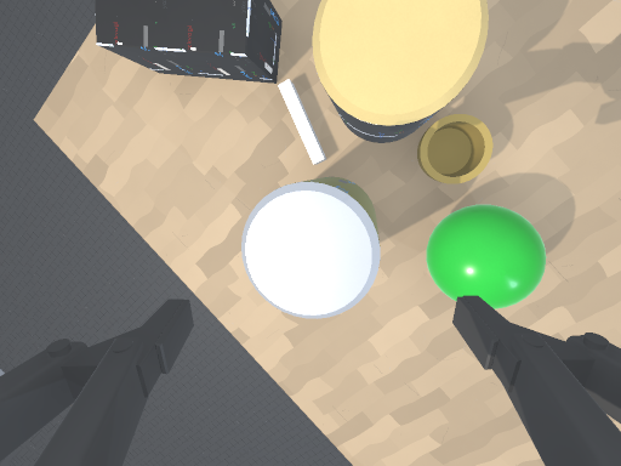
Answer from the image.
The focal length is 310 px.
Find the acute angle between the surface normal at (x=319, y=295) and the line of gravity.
0°
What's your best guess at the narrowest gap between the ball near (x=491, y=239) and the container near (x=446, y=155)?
0.7 in
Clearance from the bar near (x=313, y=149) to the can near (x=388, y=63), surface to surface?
0.9 in
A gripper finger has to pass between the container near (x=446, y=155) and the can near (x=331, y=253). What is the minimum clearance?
1.7 in
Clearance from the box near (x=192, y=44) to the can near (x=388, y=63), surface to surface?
1.9 in
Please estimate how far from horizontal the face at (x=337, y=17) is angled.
0°
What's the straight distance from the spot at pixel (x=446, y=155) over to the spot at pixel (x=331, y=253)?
5.3 in
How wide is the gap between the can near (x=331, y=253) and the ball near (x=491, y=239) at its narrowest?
1.4 in
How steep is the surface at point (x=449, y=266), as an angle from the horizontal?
48°
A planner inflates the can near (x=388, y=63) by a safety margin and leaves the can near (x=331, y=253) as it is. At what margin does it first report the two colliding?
1.3 in
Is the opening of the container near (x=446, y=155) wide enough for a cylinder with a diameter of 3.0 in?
No
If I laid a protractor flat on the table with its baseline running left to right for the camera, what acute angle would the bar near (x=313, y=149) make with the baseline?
65°
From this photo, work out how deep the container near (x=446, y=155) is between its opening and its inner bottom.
0.9 in
